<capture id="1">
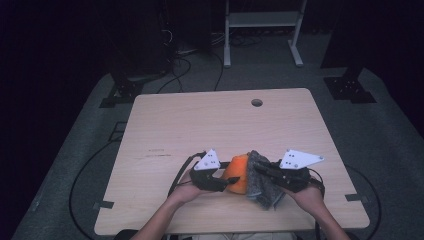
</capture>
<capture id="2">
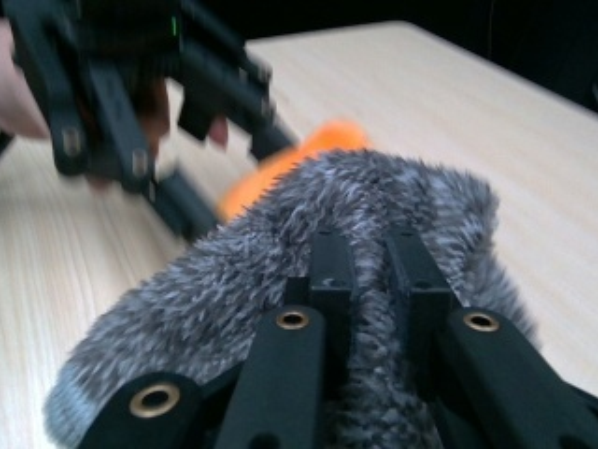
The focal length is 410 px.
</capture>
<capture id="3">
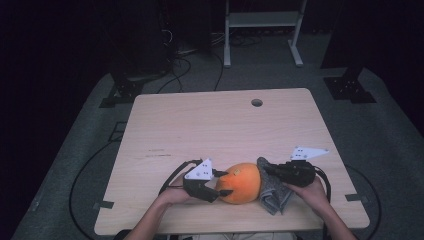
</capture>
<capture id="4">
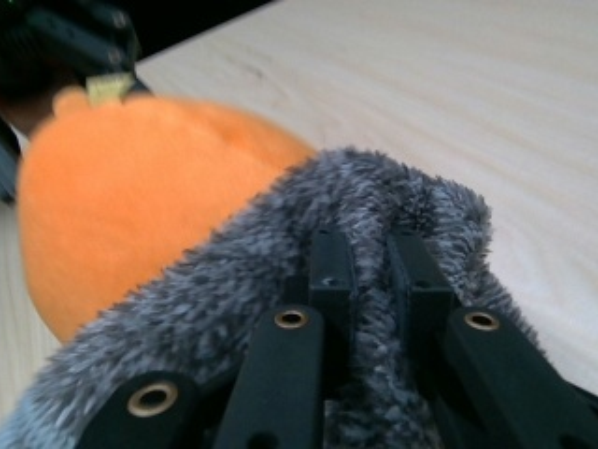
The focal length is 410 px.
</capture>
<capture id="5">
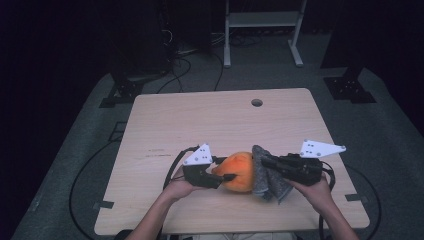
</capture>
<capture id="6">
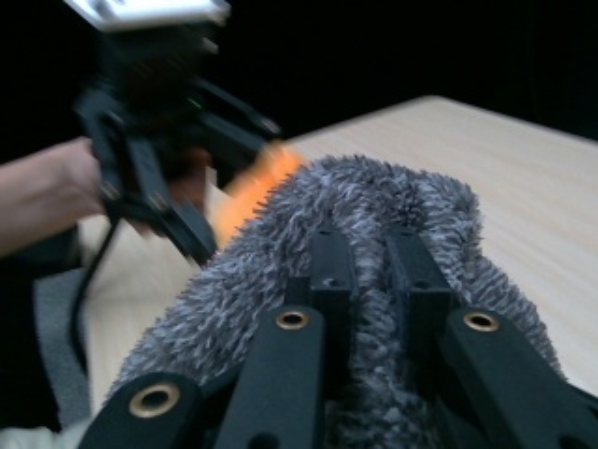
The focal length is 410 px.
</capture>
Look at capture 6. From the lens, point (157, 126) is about 0.226m away.
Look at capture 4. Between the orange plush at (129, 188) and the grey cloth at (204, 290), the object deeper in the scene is the orange plush.
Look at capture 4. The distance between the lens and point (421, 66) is 0.339m.
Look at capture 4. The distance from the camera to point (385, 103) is 0.310m.
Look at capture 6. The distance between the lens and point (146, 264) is 0.419m.
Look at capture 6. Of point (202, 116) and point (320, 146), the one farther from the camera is point (320, 146).
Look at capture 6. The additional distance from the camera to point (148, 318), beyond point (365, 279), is 0.264m.
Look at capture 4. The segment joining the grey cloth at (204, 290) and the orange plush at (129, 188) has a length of 0.064m.
